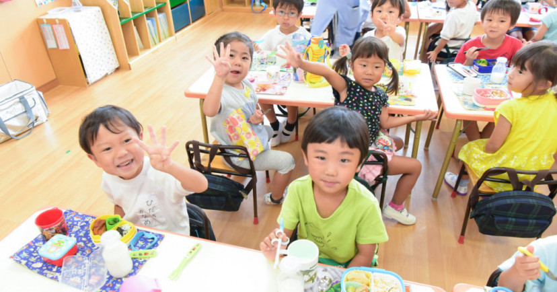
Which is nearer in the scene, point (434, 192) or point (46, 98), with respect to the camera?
point (434, 192)

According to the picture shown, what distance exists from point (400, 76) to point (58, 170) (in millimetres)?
2768

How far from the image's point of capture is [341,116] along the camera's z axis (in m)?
1.21

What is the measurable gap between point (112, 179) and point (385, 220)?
1.69 metres

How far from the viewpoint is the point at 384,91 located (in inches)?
87.3

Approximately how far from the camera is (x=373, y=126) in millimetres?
2092

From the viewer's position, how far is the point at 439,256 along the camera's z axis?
2084mm

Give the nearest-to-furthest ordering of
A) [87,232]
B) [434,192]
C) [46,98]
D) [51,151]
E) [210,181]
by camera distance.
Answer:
[87,232] < [210,181] < [434,192] < [51,151] < [46,98]

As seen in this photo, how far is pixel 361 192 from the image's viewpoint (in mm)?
1279

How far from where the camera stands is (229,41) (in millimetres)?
2043

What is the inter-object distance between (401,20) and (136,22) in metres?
3.65

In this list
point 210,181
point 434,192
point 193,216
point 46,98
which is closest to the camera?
point 193,216

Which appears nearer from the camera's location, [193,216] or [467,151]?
[193,216]

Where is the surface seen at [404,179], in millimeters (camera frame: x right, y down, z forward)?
(791, 209, 2225)

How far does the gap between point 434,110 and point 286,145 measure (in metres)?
1.36

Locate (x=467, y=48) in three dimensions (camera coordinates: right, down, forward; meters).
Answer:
(1.54, -0.79, 2.90)

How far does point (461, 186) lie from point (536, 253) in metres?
1.40

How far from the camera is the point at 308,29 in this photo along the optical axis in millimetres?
4297

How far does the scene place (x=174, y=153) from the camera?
10.0ft

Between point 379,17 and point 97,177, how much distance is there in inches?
101

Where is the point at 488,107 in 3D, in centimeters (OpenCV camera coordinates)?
(123, -23, 208)

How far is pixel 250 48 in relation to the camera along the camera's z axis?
2.10 metres

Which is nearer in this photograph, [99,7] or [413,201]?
[413,201]
